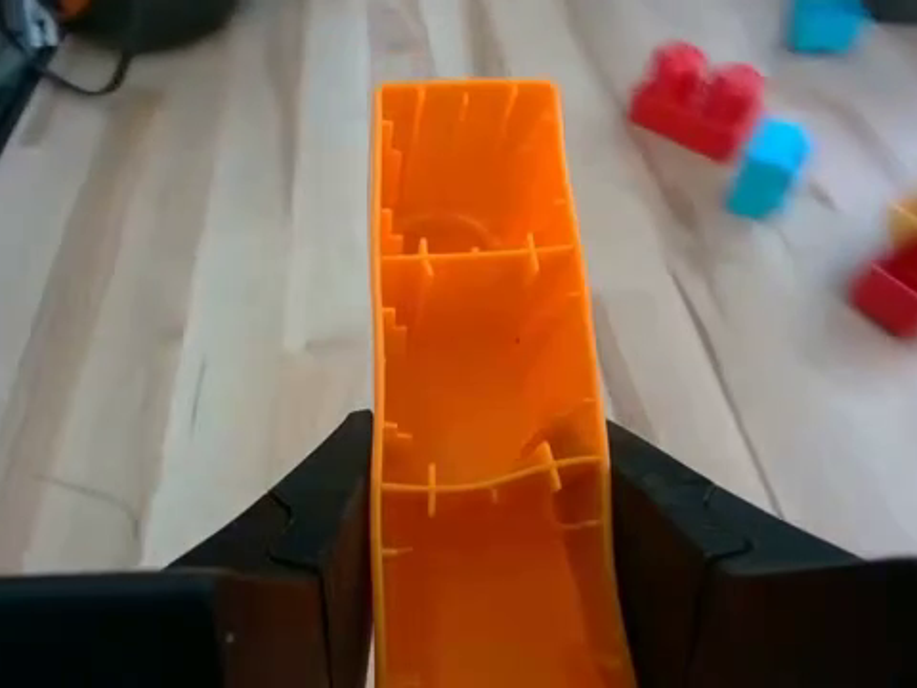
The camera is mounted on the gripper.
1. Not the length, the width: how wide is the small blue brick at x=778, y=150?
Approx. 0.9 in
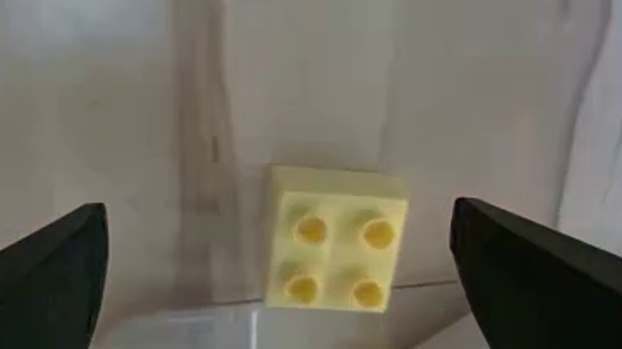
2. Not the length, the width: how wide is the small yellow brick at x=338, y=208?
Approx. 1.4 in
